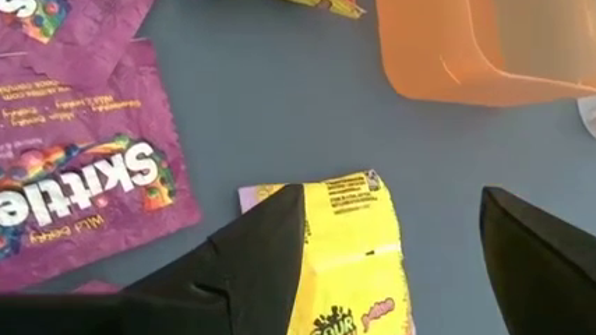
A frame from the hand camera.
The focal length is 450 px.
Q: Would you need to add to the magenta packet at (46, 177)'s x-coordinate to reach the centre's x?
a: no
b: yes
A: b
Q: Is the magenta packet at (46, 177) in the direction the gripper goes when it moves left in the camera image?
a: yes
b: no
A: a
